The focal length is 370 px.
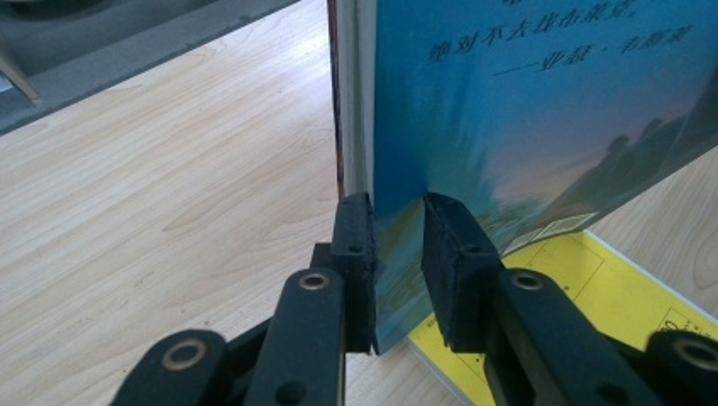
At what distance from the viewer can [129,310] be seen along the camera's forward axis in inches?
9.46

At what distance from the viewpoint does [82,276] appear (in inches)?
9.94

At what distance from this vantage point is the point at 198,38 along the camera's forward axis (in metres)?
1.364

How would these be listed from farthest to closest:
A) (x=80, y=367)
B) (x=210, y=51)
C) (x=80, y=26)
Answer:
(x=80, y=26) → (x=210, y=51) → (x=80, y=367)

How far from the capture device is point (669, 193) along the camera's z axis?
0.295 m

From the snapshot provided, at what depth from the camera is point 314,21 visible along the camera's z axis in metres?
0.418

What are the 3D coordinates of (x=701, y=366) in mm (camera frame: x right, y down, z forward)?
(48, 23, 51)

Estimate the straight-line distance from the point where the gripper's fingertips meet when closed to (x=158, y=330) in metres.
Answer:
0.201

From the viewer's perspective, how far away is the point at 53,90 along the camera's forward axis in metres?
1.200

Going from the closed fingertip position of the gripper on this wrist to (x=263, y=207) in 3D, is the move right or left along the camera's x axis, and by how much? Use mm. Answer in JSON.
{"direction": "left", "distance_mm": 84}

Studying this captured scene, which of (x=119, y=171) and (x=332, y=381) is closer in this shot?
(x=332, y=381)

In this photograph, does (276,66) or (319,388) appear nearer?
(319,388)

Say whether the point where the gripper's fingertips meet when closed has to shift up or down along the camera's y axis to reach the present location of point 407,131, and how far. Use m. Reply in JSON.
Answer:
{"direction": "up", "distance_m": 0.018}

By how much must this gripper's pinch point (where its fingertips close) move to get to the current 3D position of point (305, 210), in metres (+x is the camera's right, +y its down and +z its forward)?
(-0.051, 0.004, 0.171)

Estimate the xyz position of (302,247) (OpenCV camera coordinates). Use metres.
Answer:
(-0.041, 0.032, 0.265)

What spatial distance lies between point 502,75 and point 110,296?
0.896 ft

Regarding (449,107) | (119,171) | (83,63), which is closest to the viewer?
(449,107)

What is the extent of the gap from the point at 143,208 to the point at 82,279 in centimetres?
6.3

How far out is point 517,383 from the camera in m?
0.065

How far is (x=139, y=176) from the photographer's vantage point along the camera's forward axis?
11.76 inches

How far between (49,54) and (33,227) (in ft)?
4.735

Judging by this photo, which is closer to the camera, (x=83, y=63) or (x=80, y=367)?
(x=80, y=367)

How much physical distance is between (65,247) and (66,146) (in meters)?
0.104

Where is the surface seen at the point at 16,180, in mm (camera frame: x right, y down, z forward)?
(-279, -19, 296)

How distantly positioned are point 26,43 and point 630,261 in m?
1.870

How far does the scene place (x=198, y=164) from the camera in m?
0.305

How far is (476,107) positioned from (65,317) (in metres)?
0.283
